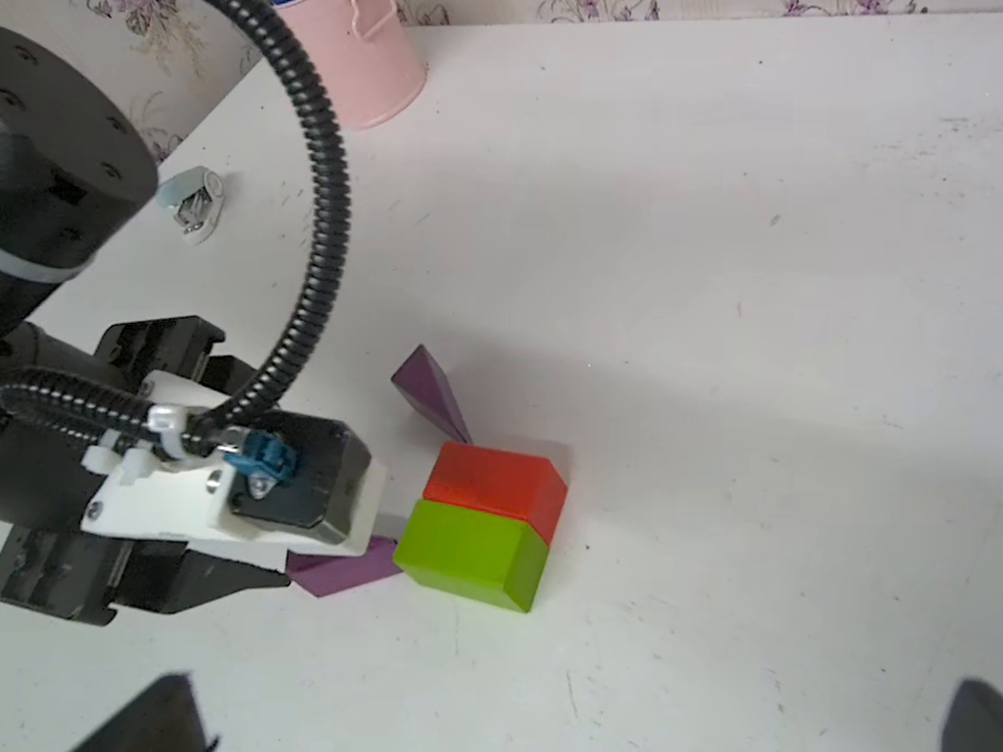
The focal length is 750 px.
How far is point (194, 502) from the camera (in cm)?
22.4
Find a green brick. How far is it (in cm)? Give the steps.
Position in the image: (468, 554)
Edge pixels: (405, 533), (542, 572)
Size in pixels = sqrt((542 - 405)**2 + (572 - 533)**2) = 142 px
Real size ~ 6.5 cm
Depth = focal length * real size / size in pixels = 750 * 6.5 / 142 = 34.3 cm
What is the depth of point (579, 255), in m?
0.468
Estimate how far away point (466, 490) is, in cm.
35.1
